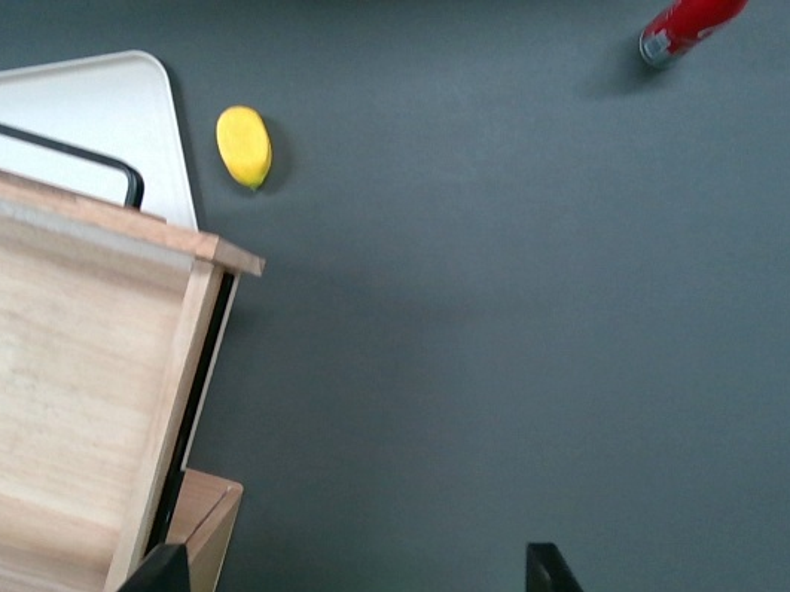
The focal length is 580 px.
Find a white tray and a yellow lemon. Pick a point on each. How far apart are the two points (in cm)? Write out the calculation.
White tray: at (107, 104), depth: about 63.2 cm
Yellow lemon: at (243, 142), depth: about 60.4 cm
Offset in the image plane: about 16.7 cm
Depth offset = 63.2 - 60.4 = 2.8 cm
Straight-line distance = sqrt(offset in the image plane^2 + depth offset^2) = sqrt(16.7^2 + 2.8^2) = 16.9 cm
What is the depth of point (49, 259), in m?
0.374
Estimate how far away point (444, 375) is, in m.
0.682
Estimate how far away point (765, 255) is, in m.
0.675
